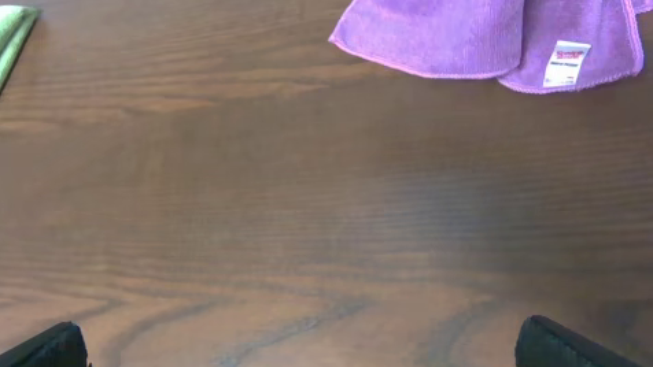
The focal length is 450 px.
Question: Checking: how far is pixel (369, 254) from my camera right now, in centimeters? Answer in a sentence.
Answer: That's 30.9 cm.

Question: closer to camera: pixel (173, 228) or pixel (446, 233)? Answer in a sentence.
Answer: It looks like pixel (446, 233) is nearer.

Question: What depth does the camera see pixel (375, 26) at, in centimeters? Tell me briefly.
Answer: Around 38.2 cm.

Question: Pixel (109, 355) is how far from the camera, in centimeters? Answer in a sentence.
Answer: Pixel (109, 355) sits about 32.2 cm away.

